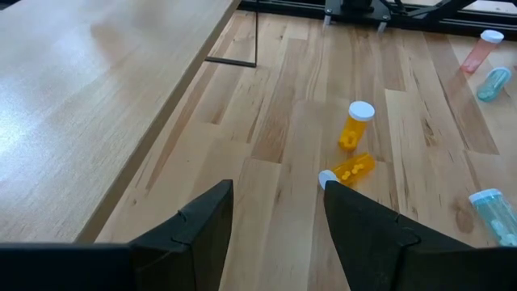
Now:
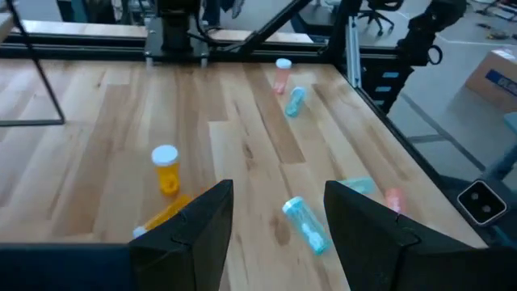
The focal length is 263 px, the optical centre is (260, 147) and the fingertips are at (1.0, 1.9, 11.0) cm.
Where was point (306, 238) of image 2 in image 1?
[496, 236]
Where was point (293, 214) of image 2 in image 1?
[484, 206]
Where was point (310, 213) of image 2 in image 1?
[510, 211]
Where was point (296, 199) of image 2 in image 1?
[493, 191]
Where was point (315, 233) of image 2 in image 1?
[512, 234]
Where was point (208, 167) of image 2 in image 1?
[384, 133]
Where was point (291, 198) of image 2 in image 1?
[484, 188]
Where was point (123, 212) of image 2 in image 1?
[305, 154]
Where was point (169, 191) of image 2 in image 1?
[348, 146]
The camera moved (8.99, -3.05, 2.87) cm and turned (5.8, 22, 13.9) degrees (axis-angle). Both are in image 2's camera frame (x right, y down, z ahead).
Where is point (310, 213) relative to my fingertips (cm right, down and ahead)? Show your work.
In image 1: (510, 211)
Lens distortion: small
Without the rotation = (510, 211) rotated by (-5.8, -22, -13.9) degrees = (375, 183)
Shift in x = 375 − 310 = 65 px
Pixels from centre = 375 − 260 = 115 px
Depth = (focal length × move right − pixels from centre × move ahead) ÷ shift = (263 × 8.99 − 115 × 2.87) ÷ 65 = (2364.37 − 330.05) ÷ 65 = 2034.32 ÷ 65 = 31.3 cm
Right of the camera = (x − centre x) × depth ÷ focal length = (310 − 260) × 31.3 ÷ 263 = 6.0 cm
Down from the camera = (y − centre y) × depth ÷ focal length = (213 − 147) × 31.3 ÷ 263 = 7.9 cm
Offset = (right, down, depth) − fingertips = (6.0, 7.9, 31.3) − (1.0, 1.9, 11.0) = (5.0, 6.0, 20.3) cm
Is that point where the fingertips would close? no
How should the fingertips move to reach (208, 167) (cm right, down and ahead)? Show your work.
In image 1: (384, 133)
Lens distortion: small
Without the rotation = (384, 133) rotated by (-5.8, -22, -13.9) degrees = (272, 145)
Shift in x = 272 − 208 = 64 px
Pixels from centre = 272 − 260 = 12 px
Depth = (focal length × move right − pixels from centre × move ahead) ÷ shift = (263 × 8.99 − 12 × 2.87) ÷ 64 = (2364.37 − 34.44) ÷ 64 = 2329.93 ÷ 64 = 36.4 cm
Right of the camera = (x − centre x) × depth ÷ focal length = (208 − 260) × 36.4 ÷ 263 = -7.2 cm
Down from the camera = (y − centre y) × depth ÷ focal length = (167 − 147) × 36.4 ÷ 263 = 2.8 cm
Offset = (right, down, depth) − fingertips = (-7.2, 2.8, 36.4) − (1.0, 1.9, 11.0) = (-8.2, 0.9, 25.4) cm
Is that point where the fingertips would close? no
